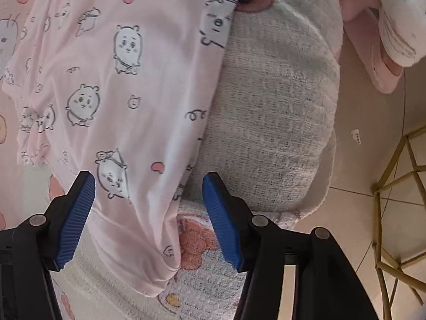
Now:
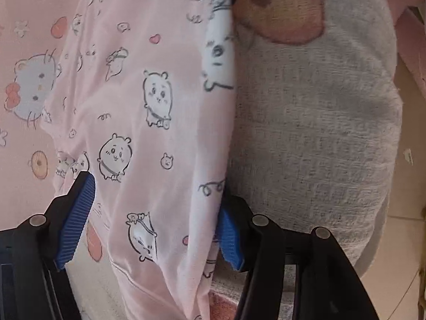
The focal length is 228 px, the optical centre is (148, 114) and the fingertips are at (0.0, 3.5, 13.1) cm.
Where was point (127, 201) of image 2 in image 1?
[96, 142]
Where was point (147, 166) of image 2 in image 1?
[115, 108]
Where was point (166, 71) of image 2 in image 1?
[137, 24]
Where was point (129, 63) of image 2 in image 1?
[101, 20]
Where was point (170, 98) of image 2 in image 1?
[139, 48]
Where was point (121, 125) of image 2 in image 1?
[89, 76]
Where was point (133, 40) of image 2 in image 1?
[106, 2]
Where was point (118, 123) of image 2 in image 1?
[87, 74]
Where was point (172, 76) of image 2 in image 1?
[143, 29]
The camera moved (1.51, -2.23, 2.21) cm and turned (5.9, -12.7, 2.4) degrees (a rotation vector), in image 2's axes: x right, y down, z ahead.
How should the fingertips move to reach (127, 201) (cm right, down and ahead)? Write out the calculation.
Match in image 1: (96, 142)
Lens distortion: too large to triangulate
Depth ≈ 15.8 cm
Right of the camera ≈ -1.5 cm
Down from the camera ≈ 6.4 cm
From the fingertips = (right, down, depth) - fingertips = (-1.5, 6.4, 15.8) - (0.0, 3.5, 13.1) = (-1.5, 2.9, 2.7) cm
Is that point where the fingertips would close? no
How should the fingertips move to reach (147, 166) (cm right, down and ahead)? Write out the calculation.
Match in image 1: (115, 108)
Lens distortion: small
With the camera's turn undone = (115, 108) rotated by (-5.9, 12.7, -2.4) degrees = (166, 132)
Shift in y = 132 - 166 = -34 px
Pixels from centre = 132 - 114 = 18 px
Depth = (focal length * move down - pixels from centre * move ahead) / shift = (228 * (-2.23) - 18 * 2.21) / (-34) = (-508.44 - 39.78) / (-34) = -548.22 / (-34) = 16.1 cm
Right of the camera = (x - centre x) * depth / focal length = (147 - 148) * 16.1 / 228 = -0.1 cm
Down from the camera = (y - centre y) * depth / focal length = (166 - 114) * 16.1 / 228 = 3.7 cm
From the fingertips = (right, down, depth) - fingertips = (-0.1, 3.7, 16.1) - (0.0, 3.5, 13.1) = (-0.1, 0.2, 3.0) cm
Is that point where the fingertips would close? no
